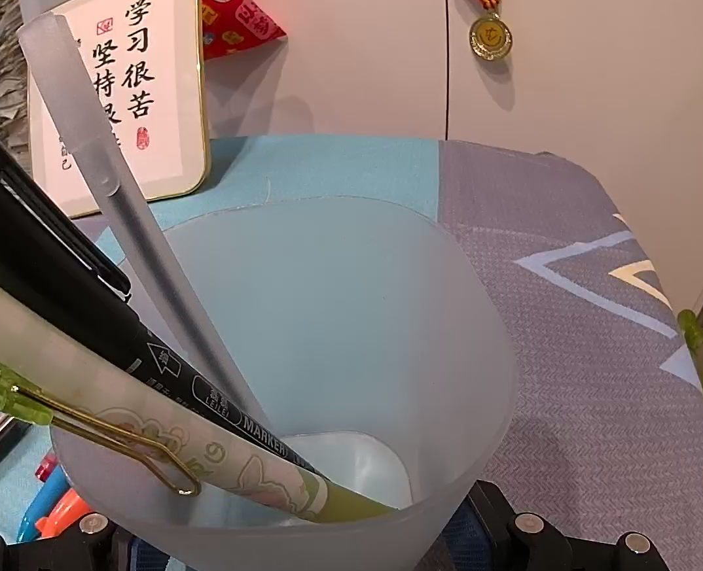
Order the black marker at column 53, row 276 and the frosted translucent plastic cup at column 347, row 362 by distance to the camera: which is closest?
The black marker is in front.
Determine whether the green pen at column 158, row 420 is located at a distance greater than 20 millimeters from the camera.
Yes.
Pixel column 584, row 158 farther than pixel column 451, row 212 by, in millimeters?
My estimate is 231 millimeters.
